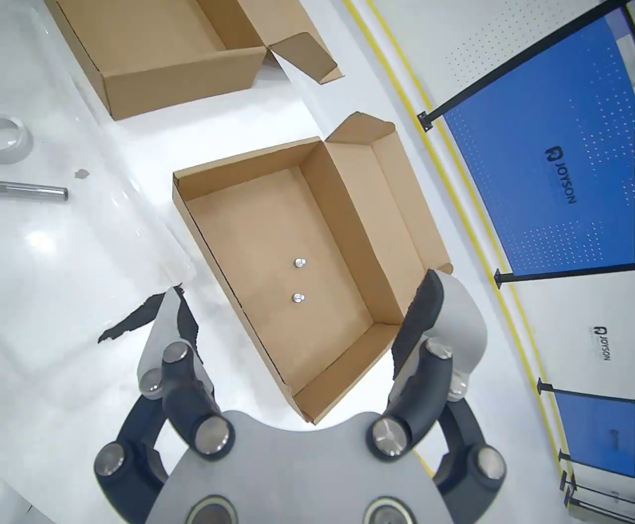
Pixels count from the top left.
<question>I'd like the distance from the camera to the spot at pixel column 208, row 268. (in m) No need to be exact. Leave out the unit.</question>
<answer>0.31</answer>
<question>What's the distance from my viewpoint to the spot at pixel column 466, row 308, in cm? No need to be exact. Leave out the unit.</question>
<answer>8</answer>
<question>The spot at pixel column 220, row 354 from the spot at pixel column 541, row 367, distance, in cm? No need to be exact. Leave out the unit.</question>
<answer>319</answer>
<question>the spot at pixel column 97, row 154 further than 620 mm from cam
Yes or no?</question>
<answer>No</answer>
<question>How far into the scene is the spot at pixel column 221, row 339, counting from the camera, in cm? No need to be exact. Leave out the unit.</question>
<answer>31</answer>
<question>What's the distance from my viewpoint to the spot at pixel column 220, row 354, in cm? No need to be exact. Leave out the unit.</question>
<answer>30</answer>
